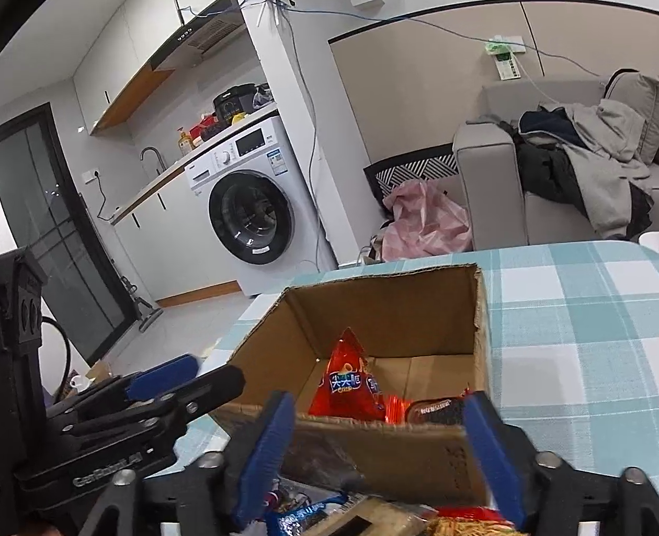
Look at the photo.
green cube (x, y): no green cube visible
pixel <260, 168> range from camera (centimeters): 157
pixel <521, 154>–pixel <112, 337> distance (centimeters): 315
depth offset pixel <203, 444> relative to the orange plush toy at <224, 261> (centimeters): not visible
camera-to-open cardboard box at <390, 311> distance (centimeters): 33
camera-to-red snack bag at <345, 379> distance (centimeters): 26
